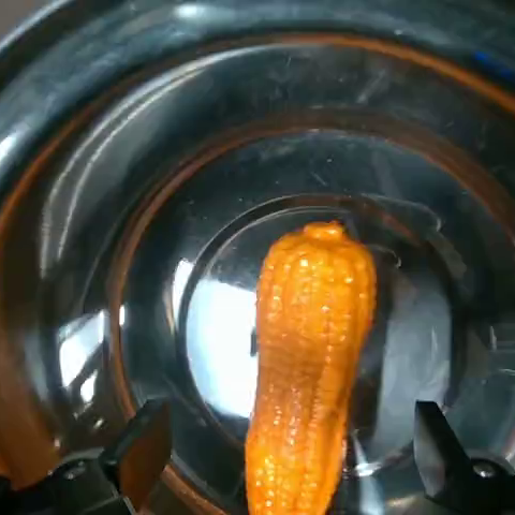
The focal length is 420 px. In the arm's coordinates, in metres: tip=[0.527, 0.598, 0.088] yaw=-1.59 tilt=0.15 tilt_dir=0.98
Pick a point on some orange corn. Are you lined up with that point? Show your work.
Orange corn: at (318, 279)
Where the gripper would land: (295, 404)
Error right in the image: about 0.010 m
Error up in the image: about 0.048 m
Image right, in the arm's axes = (cos(yaw), sin(yaw)) = (cos(-1.59), sin(-1.59)) = (-0.019, -1.000)
Image up, in the arm's axes = (-sin(yaw), cos(yaw)) = (1.000, -0.019)
Move = error right * image right + error up * image up = 0.010 * (-0.019, -1.000) + 0.048 * (1.000, -0.019) = (0.048, -0.011) m
New position = tip + move = (0.527, 0.598) + (0.048, -0.011) = (0.575, 0.587) m
Distance to move = sqrt(0.048^2 + (-0.011)^2) = 0.049 m
Lined up (within 0.02 m)? 0.049 >= 0.02, so no
